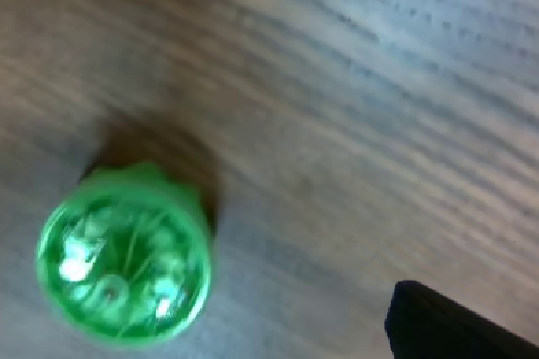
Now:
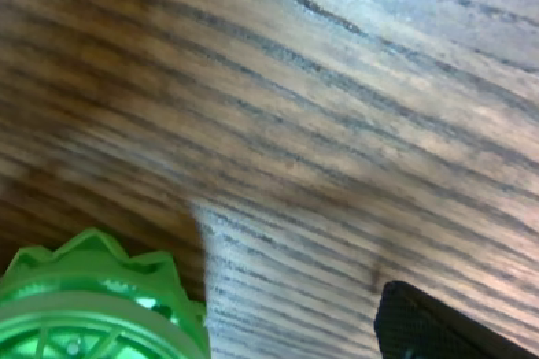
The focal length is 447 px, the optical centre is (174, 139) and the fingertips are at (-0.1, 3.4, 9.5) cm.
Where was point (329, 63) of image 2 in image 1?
[357, 59]
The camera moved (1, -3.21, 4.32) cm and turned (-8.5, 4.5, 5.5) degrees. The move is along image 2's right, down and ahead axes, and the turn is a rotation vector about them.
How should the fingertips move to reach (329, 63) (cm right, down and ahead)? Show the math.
Match in image 1: (357, 59)
Lens distortion: small
Without the rotation = (357, 59) rotated by (8.5, -4.5, -5.5) degrees = (312, -24)
Shift in y = -24 - 63 = -87 px
Pixels from centre = -24 - 139 = -163 px
Depth = (focal length * move down - pixels from centre * move ahead) / shift = (447 * (-3.21) - (-163) * 4.32) / (-87) = (-1434.87 - (-704.16)) / (-87) = -730.71 / (-87) = 8.4 cm
Right of the camera = (x - centre x) * depth / focal length = (329 - 174) * 8.4 / 447 = 2.9 cm
Down from the camera = (y - centre y) * depth / focal length = (63 - 139) * 8.4 / 447 = -1.4 cm
Offset = (right, down, depth) - fingertips = (2.9, -1.4, 8.4) - (-0.1, 3.4, 9.5) = (3.0, -4.8, -1.1) cm
Between the fingers? no
